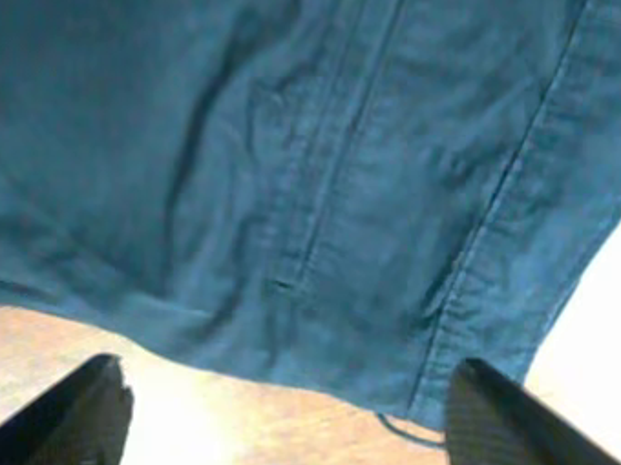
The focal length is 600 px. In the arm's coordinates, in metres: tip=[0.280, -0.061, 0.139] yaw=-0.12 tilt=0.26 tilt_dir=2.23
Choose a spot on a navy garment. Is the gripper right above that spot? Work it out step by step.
Navy garment: at (214, 97)
Spot straight below the gripper: (355, 169)
Error right in the picture: about -0.058 m
Error up in the picture: about 0.027 m
Picture right, in the arm's axes = (cos(yaw), sin(yaw)) = (cos(-0.12), sin(-0.12)) = (0.993, -0.120)
Picture up, in the arm's axes = (-sin(yaw), cos(yaw)) = (0.120, 0.993)
Move = error right * picture right + error up * picture up = -0.058 * (0.993, -0.120) + 0.027 * (0.120, 0.993) = (-0.054, 0.034) m
Target = tip + move = (0.280, -0.061) + (-0.054, 0.034) = (0.226, -0.027) m
Distance to move = sqrt((-0.054)^2 + 0.034^2) = 0.064 m
Lined up (within 0.02 m)? 0.064 >= 0.02, so no
